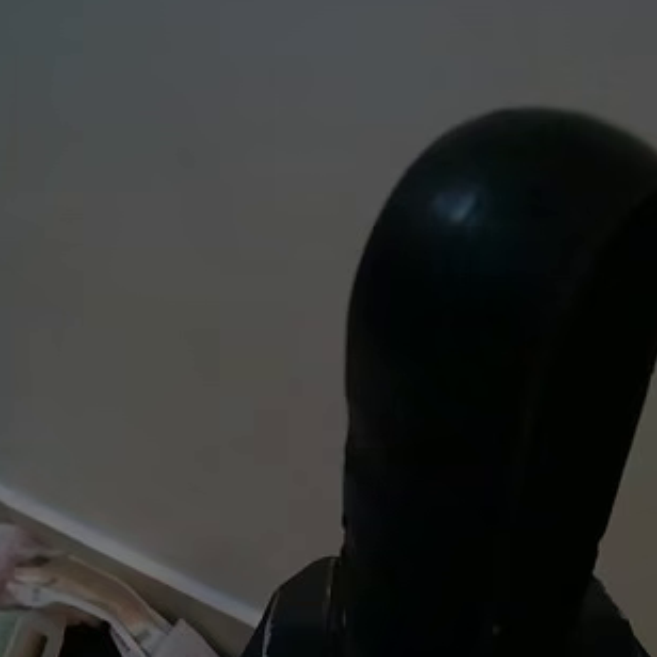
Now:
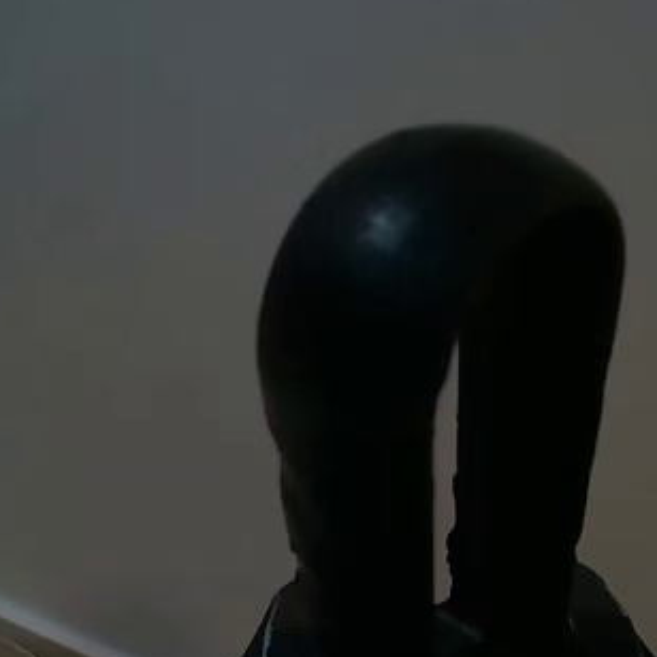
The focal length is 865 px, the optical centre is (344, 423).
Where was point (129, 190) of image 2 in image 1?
[233, 131]
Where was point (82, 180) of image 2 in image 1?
[188, 122]
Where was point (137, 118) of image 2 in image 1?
[243, 58]
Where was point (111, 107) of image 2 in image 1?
[218, 48]
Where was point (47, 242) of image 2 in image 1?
[154, 184]
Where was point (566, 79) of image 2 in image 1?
out of view
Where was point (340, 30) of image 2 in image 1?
out of view
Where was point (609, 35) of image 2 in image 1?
out of view
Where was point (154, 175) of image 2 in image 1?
[258, 115]
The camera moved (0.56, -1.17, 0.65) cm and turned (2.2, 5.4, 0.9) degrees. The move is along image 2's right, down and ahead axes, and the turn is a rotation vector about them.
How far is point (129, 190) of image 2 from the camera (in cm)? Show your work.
Match in image 1: (233, 131)
Lens distortion: small
Corrected for the turn = (233, 131) rotated by (-2.2, -5.4, -0.9) degrees = (146, 165)
Disparity in y = 165 - 190 = -25 px
Pixels from centre = 165 - 423 = -258 px
Depth = (focal length · move down - pixels from centre · move ahead) / disparity = (865 · (-1.17) - (-258) · 0.65) / (-25) = (-1012.05 - (-167.7)) / (-25) = -844.35 / (-25) = 33.8 cm
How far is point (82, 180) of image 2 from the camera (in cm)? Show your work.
Match in image 1: (188, 122)
Lens distortion: small
Corrected for the turn = (188, 122) rotated by (-2.2, -5.4, -0.9) degrees = (100, 156)
Disparity in y = 156 - 180 = -24 px
Pixels from centre = 156 - 423 = -267 px
Depth = (focal length · move down - pixels from centre · move ahead) / disparity = (865 · (-1.17) - (-267) · 0.65) / (-24) = (-1012.05 - (-173.55)) / (-24) = -838.5 / (-24) = 34.9 cm
